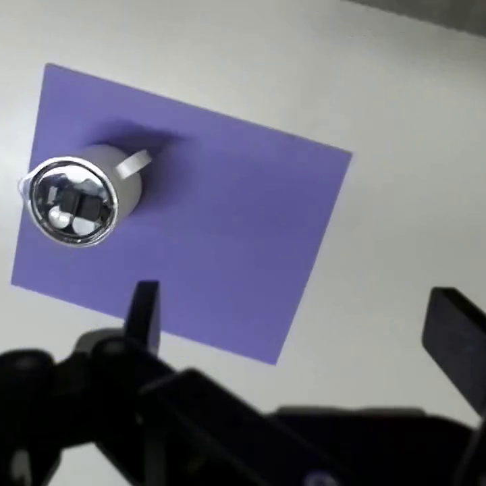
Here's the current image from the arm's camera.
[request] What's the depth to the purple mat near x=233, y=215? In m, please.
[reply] approximately 0.539m
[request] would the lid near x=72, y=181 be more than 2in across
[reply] yep
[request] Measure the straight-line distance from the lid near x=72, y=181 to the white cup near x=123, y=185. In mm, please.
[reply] approximately 46mm
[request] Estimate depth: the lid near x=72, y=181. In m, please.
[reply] approximately 0.454m
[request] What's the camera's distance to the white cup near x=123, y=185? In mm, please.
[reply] approximately 464mm
